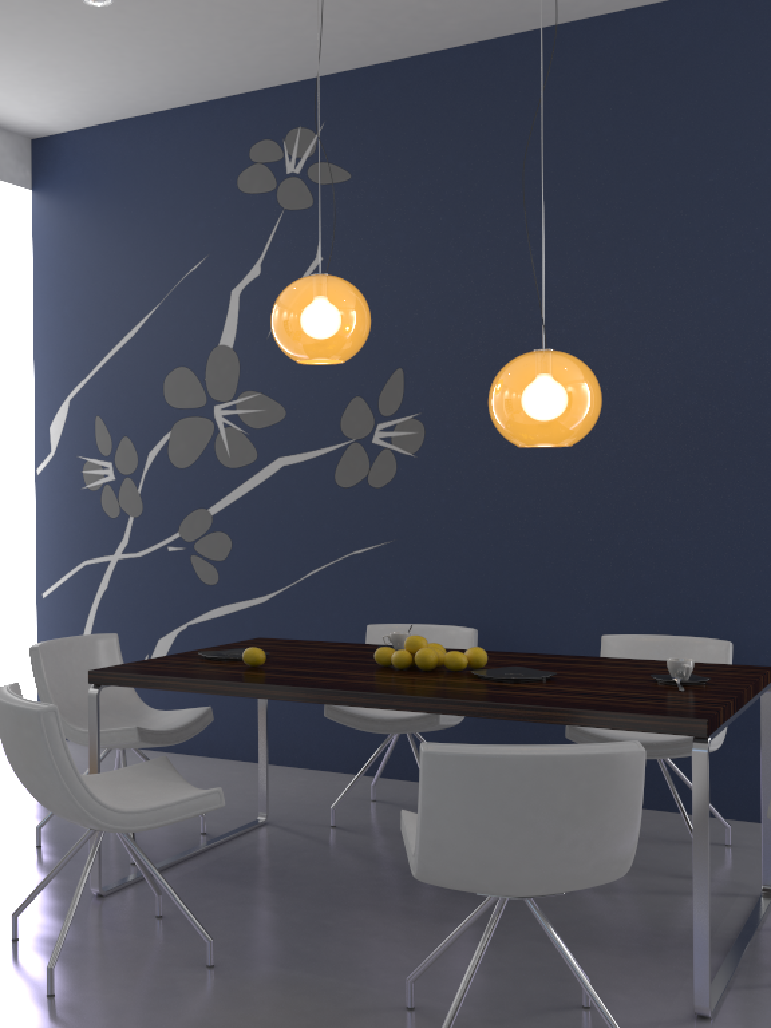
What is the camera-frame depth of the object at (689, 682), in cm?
368.1
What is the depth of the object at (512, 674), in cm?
382.2
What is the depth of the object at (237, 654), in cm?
440.2
